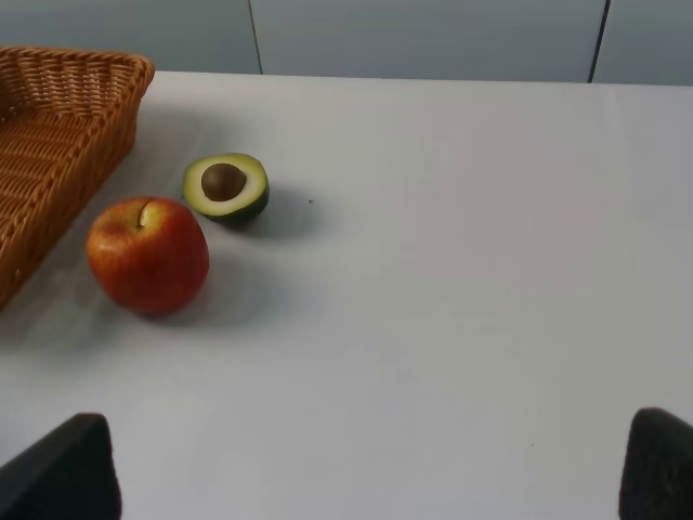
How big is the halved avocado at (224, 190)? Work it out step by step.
True span ≈ 7.0 cm
Opposite edges: (183, 190), (269, 190)
Span in pixels = 269 - 183 = 86 px
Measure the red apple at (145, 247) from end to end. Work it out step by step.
True span ≈ 8.3 cm
Opposite edges: (122, 201), (176, 309)
Span in pixels = √((176 - 122)² + (309 - 201)²) = 121 px
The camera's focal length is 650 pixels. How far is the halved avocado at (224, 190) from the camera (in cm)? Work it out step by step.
Distance = focal length · true span / span in pixels = 650 · 7.0 / 86 = 52.9 cm
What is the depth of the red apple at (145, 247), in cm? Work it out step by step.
Distance = focal length · true span / span in pixels = 650 · 8.3 / 121 = 44.6 cm
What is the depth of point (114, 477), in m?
0.12
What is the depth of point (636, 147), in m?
0.56
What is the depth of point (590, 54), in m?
0.68
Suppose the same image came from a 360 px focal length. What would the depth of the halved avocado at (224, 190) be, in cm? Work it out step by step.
Distance = focal length · true span / span in pixels = 360 · 7.0 / 86 = 29.3 cm
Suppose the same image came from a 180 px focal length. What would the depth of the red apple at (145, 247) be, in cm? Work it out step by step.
Distance = focal length · true span / span in pixels = 180 · 8.3 / 121 = 12.3 cm
